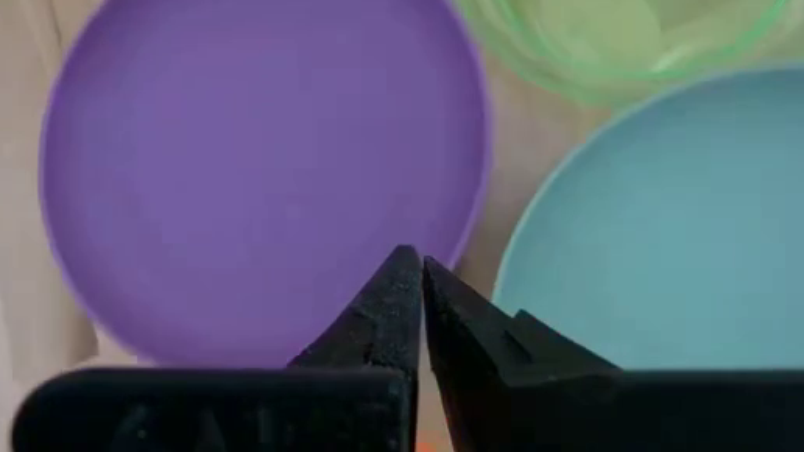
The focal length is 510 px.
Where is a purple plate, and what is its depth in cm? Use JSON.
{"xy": [265, 128], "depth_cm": 22.7}
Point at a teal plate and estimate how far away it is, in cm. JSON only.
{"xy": [681, 259], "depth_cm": 18.5}
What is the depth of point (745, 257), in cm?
18.2
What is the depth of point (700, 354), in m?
0.178
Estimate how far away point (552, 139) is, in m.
0.203
